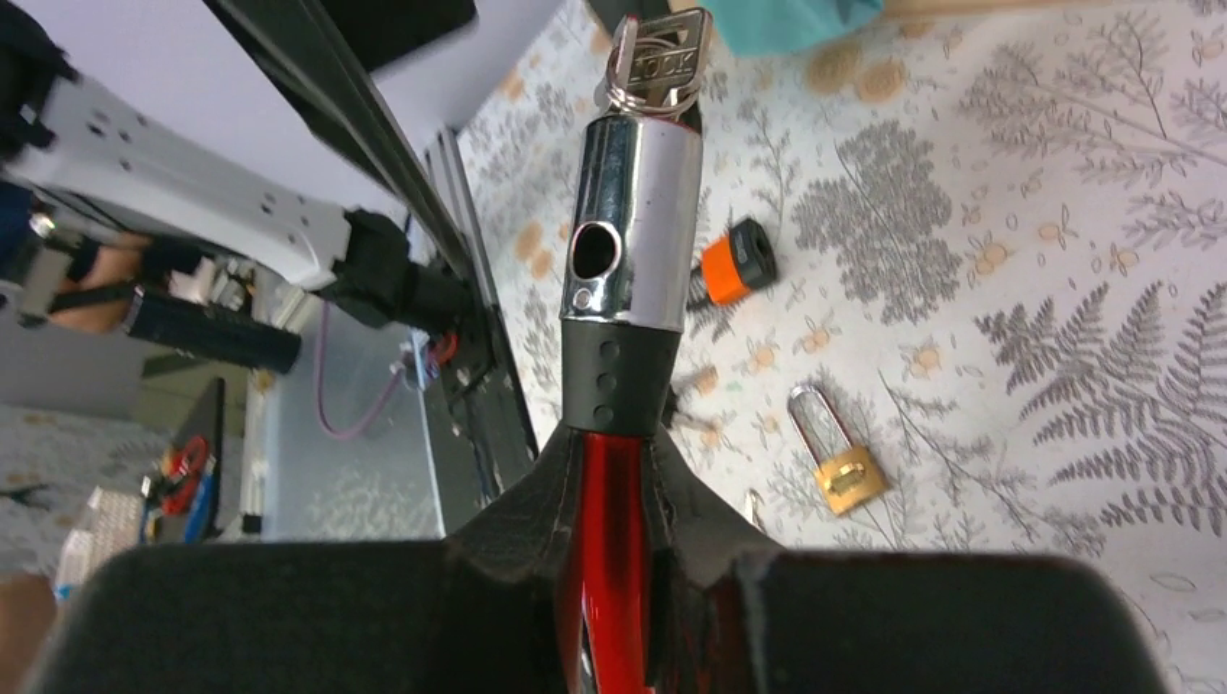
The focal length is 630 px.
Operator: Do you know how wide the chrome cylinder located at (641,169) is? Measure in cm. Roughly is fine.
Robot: 2
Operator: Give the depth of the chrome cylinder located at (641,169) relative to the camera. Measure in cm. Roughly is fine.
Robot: 12
